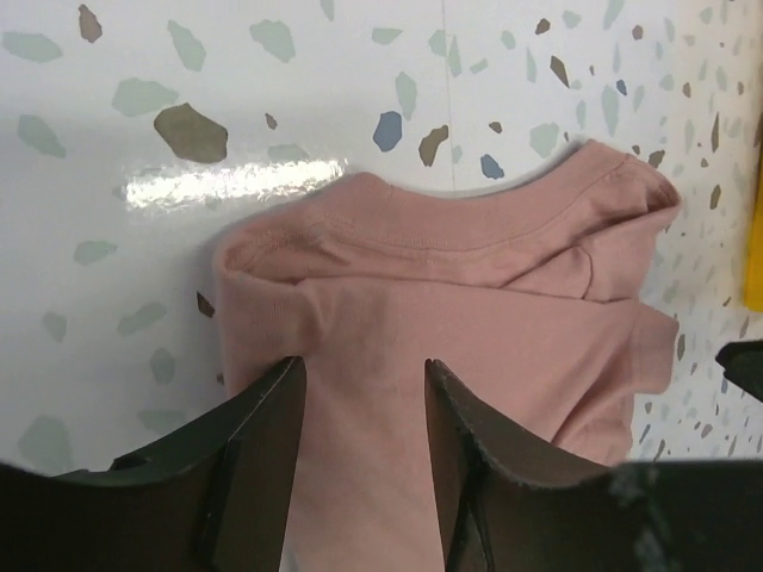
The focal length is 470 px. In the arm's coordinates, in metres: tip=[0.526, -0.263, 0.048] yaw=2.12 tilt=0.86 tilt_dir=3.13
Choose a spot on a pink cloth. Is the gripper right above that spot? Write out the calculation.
Pink cloth: pixel (370, 279)
Where the gripper would land: (329, 348)
Offset right in the image ~ 0.018 m
Offset up in the image ~ 0.023 m
Image right, in the arm's axes = (cos(yaw), sin(yaw)) = (cos(2.12), sin(2.12)) = (-0.522, 0.853)
Image up, in the arm's axes = (-sin(yaw), cos(yaw)) = (-0.853, -0.522)
Move = offset right * image right + offset up * image up = 0.018 * (-0.522, 0.853) + 0.023 * (-0.853, -0.522) = (-0.029, 0.003) m
Target = tip + move = (0.526, -0.263) + (-0.029, 0.003) = (0.497, -0.260) m
Length of the move = sqrt((-0.029)**2 + 0.003**2) = 0.029 m
Lined up (within 0.02 m)? 0.029 >= 0.02, so no
